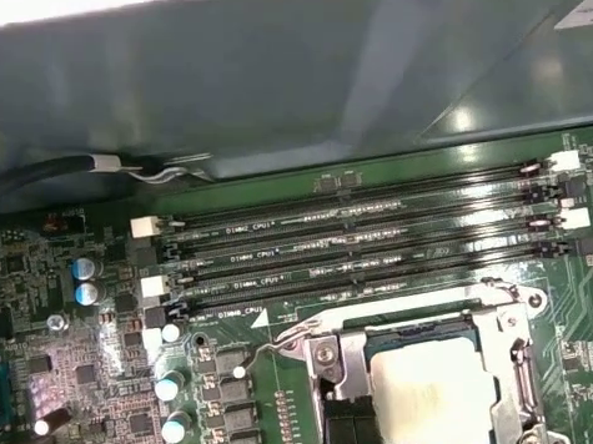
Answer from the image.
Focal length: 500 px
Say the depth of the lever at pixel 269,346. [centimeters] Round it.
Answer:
18 cm
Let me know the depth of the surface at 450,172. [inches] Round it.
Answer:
7 in
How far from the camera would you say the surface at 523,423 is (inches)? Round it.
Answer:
7 in
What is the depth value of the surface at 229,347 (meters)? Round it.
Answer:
0.18 m
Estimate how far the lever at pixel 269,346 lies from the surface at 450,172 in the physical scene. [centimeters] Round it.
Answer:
9 cm
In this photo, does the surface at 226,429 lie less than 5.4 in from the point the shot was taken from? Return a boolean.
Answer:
false
